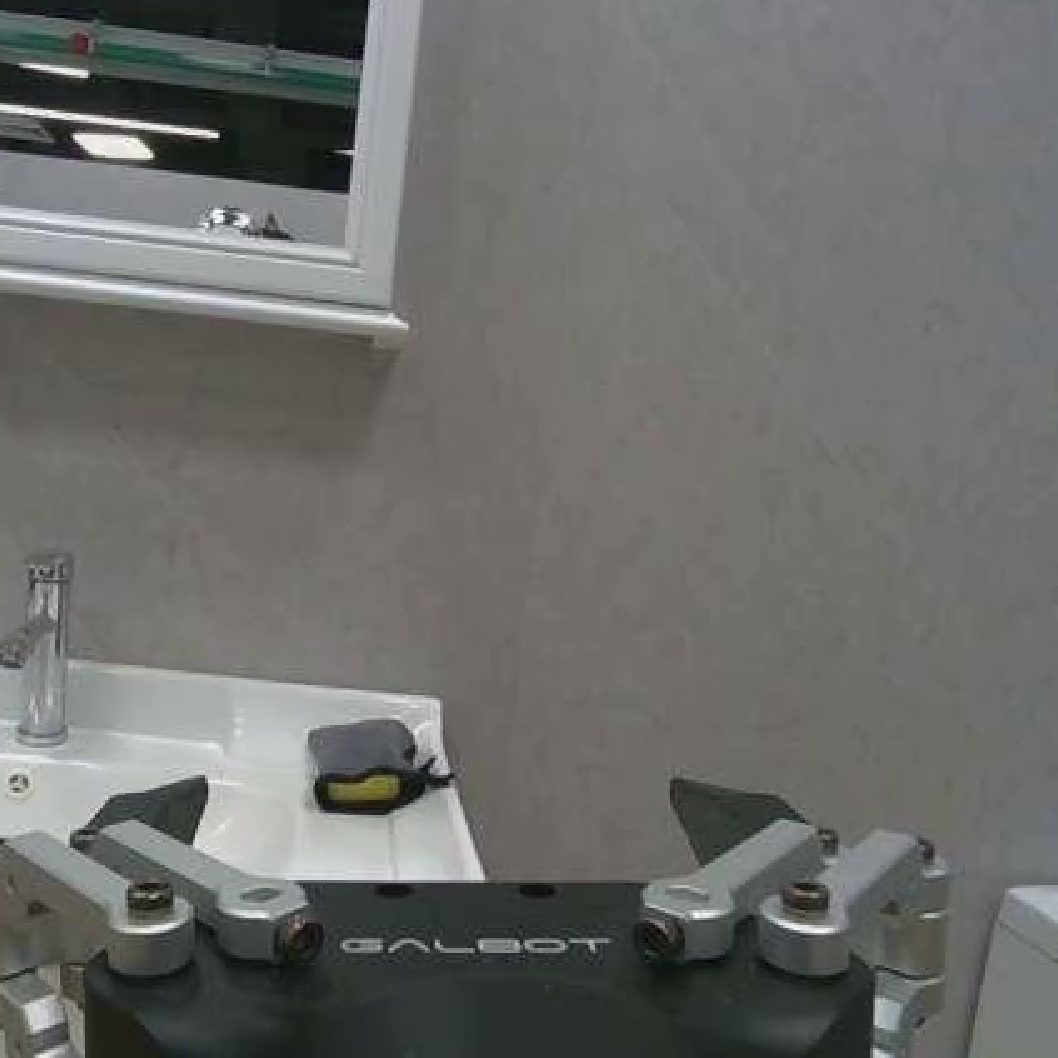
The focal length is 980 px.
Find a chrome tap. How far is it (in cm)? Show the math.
Location: (41, 654)
Edges: (30, 746), (36, 554)
Span in the image = √((36 - 30)² + (746 - 554)²) = 192 px
Real span ≈ 19.4 cm
Depth = focal length · real span / span in the image = 980 · 19.4 / 192 = 99.0 cm
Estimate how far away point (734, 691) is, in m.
1.070
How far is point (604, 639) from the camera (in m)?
1.059
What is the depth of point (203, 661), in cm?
103.6
